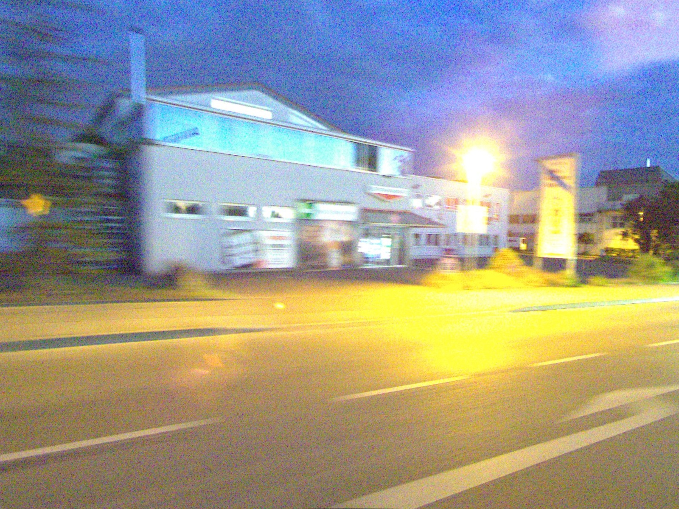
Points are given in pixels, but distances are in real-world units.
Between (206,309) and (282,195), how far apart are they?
1228cm

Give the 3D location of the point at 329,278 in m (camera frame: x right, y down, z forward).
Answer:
(-0.41, 1.01, 18.39)

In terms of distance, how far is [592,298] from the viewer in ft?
42.3

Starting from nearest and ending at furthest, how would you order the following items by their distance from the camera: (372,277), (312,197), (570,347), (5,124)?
(570,347), (5,124), (372,277), (312,197)

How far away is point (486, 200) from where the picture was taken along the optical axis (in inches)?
1577

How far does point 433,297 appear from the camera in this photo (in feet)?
38.6

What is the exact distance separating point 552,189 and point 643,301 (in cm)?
586

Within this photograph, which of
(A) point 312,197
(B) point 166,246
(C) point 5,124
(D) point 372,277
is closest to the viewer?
(C) point 5,124

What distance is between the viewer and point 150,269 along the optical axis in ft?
56.1

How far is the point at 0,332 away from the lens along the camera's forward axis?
632 cm

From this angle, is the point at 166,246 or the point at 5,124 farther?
the point at 166,246

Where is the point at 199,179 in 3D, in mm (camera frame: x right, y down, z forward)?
(-5962, -3082, 18045)

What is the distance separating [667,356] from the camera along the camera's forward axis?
635cm

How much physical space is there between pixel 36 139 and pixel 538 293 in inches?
536

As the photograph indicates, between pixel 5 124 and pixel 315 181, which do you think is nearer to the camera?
pixel 5 124

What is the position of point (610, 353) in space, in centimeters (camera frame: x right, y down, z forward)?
(431, 151, 650)

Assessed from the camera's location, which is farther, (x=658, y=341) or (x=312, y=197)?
(x=312, y=197)

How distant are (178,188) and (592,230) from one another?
212 feet

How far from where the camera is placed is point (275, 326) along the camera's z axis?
26.1 feet

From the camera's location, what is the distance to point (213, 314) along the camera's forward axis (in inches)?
329

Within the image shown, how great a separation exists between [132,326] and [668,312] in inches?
522

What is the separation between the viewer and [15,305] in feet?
25.9

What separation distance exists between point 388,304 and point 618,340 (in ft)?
16.3
